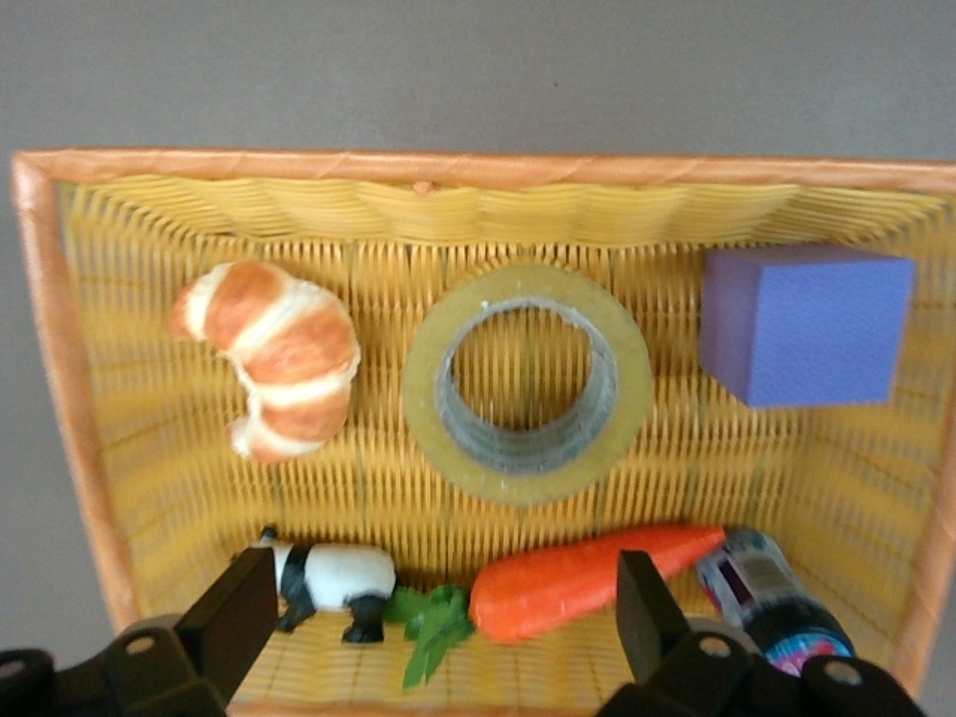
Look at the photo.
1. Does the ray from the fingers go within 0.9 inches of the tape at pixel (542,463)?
no
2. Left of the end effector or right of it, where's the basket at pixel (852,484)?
right
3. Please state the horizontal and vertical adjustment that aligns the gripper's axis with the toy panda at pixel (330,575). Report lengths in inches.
It's 2.8 inches left and 2.5 inches down in the gripper's frame.
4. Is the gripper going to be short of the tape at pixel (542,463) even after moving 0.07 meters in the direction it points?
yes
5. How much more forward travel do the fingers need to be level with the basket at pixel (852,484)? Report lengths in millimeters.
131 millimeters ahead.
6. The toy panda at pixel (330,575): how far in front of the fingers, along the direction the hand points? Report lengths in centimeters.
That'd be 14.0 centimeters.
